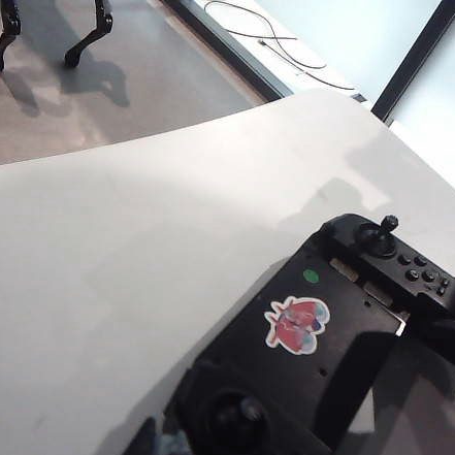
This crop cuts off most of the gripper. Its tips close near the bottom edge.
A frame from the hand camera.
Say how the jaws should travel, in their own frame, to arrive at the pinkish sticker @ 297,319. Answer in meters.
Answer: 0.065 to the right, then 0.099 down, then 0.169 forward
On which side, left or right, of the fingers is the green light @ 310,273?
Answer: right
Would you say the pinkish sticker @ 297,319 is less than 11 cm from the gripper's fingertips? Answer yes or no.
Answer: No.
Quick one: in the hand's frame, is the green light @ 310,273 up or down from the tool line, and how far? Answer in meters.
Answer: 0.090 down
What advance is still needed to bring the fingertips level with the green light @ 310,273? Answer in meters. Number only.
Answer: 0.206
